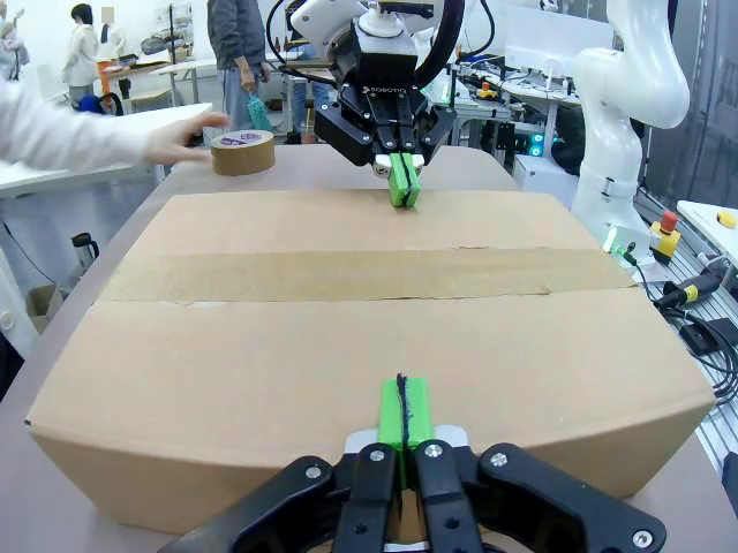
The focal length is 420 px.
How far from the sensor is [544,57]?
6.097 feet

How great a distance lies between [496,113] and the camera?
1926 mm

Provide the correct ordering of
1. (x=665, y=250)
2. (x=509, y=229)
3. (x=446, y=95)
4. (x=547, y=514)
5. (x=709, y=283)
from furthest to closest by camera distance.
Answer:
(x=446, y=95)
(x=665, y=250)
(x=709, y=283)
(x=509, y=229)
(x=547, y=514)

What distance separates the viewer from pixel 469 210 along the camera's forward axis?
31.5 centimetres

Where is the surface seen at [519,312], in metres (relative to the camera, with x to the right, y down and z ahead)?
(0.084, 0.017, 0.219)

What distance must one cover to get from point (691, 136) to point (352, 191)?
368.1cm

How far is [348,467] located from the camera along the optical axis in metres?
0.10

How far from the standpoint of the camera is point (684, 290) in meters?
0.59

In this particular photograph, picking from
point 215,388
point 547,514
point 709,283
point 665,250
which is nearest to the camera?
point 547,514

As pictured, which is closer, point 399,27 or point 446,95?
point 399,27

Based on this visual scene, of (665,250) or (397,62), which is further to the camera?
(665,250)

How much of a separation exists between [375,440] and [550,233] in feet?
0.77

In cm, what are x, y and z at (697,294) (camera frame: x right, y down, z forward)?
(60.0, 2.3, 59.0)

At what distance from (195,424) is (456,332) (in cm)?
13.1

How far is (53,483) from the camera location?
0.700ft

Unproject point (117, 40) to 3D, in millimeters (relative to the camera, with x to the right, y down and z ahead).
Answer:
(-2965, -2871, 3759)

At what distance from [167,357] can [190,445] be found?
2.09 inches

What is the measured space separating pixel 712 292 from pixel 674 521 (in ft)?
2.12

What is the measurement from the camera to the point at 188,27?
3.92m

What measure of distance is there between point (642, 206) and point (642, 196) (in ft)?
0.85

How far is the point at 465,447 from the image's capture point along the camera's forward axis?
0.347 ft

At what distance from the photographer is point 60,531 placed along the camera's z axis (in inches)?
7.29

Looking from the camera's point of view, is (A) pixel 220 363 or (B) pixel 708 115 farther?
(B) pixel 708 115
